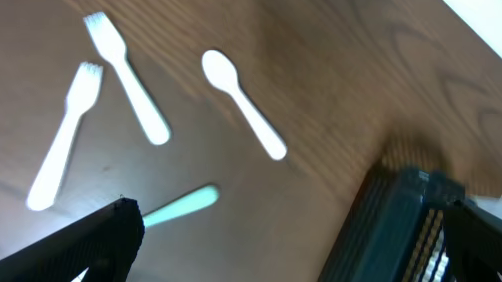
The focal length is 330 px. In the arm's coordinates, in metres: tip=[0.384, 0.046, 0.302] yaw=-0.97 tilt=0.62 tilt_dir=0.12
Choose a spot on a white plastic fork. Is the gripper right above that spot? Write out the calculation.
White plastic fork: at (82, 95)
Spot straight below the gripper: (206, 151)
Gap right in the image ≈ -0.135 m
Gap up in the image ≈ 0.062 m
Image right, in the arm's axes = (cos(yaw), sin(yaw)) = (cos(-0.97), sin(-0.97)) = (0.565, -0.825)
Image up, in the arm's axes = (-sin(yaw), cos(yaw)) = (0.825, 0.565)
Move = gap right × image right + gap up × image up = -0.135 × (0.565, -0.825) + 0.062 × (0.825, 0.565) = (-0.025, 0.146) m
Target = tip + move = (0.384, 0.046) + (-0.025, 0.146) = (0.359, 0.192) m
Length of the move = √((-0.025)² + 0.146²) = 0.148 m
Lined up (within 0.02 m)? 0.148 ≥ 0.02, so no
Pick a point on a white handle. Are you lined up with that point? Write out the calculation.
White handle: at (149, 116)
Spot straight below the gripper: (206, 151)
Gap right in the image ≈ -0.065 m
Gap up in the image ≈ 0.041 m
Image right, in the arm's axes = (cos(yaw), sin(yaw)) = (cos(-0.97), sin(-0.97)) = (0.565, -0.825)
Image up, in the arm's axes = (-sin(yaw), cos(yaw)) = (0.825, 0.565)
Move = gap right × image right + gap up × image up = -0.065 × (0.565, -0.825) + 0.041 × (0.825, 0.565) = (-0.003, 0.077) m
Target = tip + move = (0.384, 0.046) + (-0.003, 0.077) = (0.381, 0.123) m
Length of the move = √((-0.003)² + 0.077²) = 0.077 m
Lined up (within 0.02 m)? 0.077 ≥ 0.02, so no
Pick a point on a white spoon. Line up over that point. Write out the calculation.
White spoon: at (220, 71)
Spot straight below the gripper: (206, 151)
Gap right in the image ≈ 0.014 m
Gap up in the image ≈ 0.098 m
Image right, in the arm's axes = (cos(yaw), sin(yaw)) = (cos(-0.97), sin(-0.97)) = (0.565, -0.825)
Image up, in the arm's axes = (-sin(yaw), cos(yaw)) = (0.825, 0.565)
Move = gap right × image right + gap up × image up = 0.014 × (0.565, -0.825) + 0.098 × (0.825, 0.565) = (0.089, 0.044) m
Target = tip + move = (0.384, 0.046) + (0.089, 0.044) = (0.473, 0.090) m
Length of the move = √(0.089² + 0.044²) = 0.099 m
Lined up already (within 0.02 m)? 0.099 ≥ 0.02, so no
